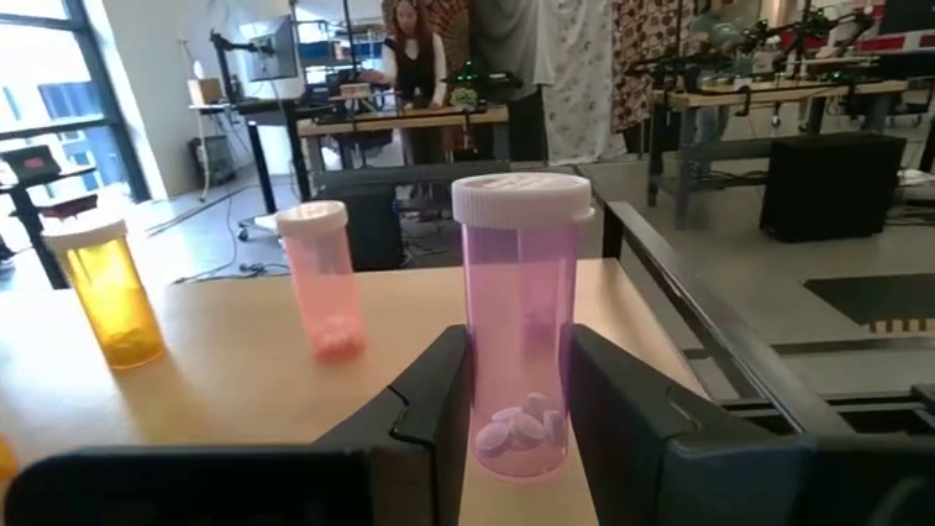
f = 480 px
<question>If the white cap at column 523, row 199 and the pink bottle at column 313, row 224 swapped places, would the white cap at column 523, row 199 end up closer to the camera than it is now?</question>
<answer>no</answer>
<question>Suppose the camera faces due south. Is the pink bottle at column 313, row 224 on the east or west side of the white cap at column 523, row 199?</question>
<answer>east</answer>
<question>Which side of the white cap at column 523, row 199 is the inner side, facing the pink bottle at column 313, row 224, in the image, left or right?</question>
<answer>left</answer>
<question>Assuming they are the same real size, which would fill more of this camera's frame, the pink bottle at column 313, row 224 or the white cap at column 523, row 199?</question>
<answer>the white cap</answer>
